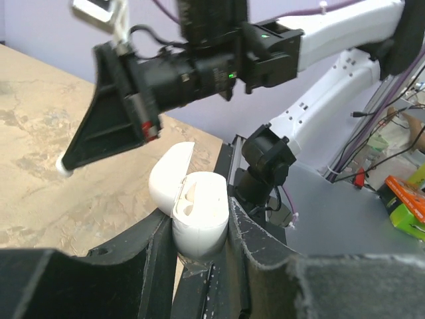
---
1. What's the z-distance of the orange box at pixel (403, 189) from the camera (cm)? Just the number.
70.2
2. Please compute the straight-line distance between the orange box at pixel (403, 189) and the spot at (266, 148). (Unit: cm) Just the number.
51.3
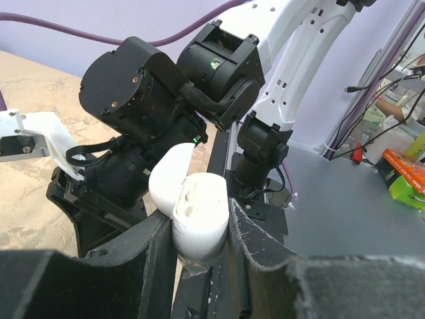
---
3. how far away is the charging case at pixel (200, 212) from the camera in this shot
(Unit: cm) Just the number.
10.5
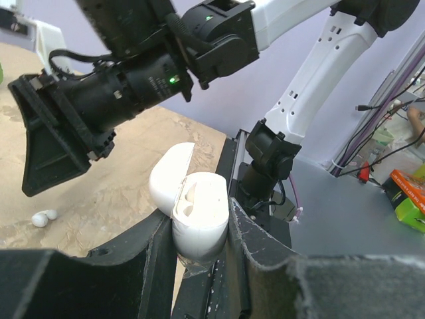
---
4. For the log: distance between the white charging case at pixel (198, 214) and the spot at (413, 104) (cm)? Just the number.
77.9
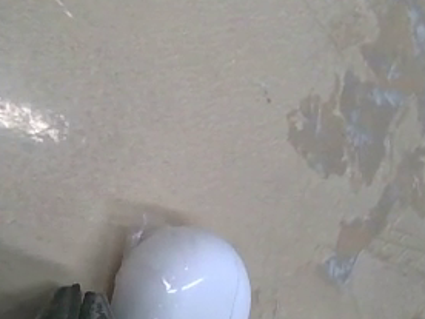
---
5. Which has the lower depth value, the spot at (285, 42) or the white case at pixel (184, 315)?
white case at pixel (184, 315)
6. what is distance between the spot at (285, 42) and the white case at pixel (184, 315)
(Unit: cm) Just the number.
9.9
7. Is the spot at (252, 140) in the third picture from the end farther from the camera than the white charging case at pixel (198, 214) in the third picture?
yep
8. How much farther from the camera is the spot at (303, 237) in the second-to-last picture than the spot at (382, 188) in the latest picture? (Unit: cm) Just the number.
22.4
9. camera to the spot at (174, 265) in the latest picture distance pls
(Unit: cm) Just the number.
14.4
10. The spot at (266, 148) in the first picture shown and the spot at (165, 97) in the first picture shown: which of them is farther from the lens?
spot at (266, 148) in the first picture shown
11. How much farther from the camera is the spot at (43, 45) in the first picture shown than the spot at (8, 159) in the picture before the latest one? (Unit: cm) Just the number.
35.2
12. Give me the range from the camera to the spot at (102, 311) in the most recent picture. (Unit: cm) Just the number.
12.2
